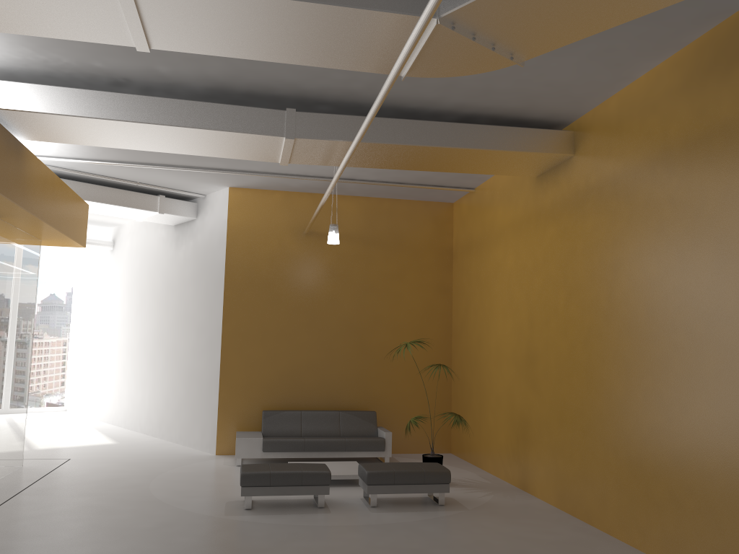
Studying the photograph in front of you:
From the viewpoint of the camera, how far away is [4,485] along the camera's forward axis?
7.96 meters

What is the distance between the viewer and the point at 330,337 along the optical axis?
1106 cm

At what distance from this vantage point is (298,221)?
11170mm

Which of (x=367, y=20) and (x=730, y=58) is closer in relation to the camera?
(x=367, y=20)

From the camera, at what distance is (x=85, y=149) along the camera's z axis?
9.06m

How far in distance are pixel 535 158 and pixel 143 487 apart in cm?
629

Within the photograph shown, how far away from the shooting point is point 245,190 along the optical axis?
36.3ft

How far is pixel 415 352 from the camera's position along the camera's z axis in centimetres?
1133

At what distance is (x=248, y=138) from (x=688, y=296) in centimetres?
458

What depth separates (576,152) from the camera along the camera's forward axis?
7.42 m

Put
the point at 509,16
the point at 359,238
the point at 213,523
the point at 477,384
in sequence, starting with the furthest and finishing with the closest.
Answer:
1. the point at 359,238
2. the point at 477,384
3. the point at 213,523
4. the point at 509,16

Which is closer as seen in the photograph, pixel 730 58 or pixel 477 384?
pixel 730 58

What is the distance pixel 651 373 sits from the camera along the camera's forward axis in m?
5.87

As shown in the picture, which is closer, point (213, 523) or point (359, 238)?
point (213, 523)

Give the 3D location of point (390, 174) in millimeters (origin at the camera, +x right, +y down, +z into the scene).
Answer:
(321, -1593, 9986)

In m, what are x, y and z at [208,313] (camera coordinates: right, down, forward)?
(-2.81, 0.63, 11.14)

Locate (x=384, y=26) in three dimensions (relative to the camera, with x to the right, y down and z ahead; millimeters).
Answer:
(106, -1805, 4607)

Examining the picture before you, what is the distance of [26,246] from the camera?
8901mm

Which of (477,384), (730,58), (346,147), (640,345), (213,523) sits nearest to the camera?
(730,58)

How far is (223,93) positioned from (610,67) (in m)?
3.96

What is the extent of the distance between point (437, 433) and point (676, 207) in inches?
265

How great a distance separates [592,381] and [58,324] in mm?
14260

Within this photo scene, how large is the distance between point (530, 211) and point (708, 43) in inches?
136
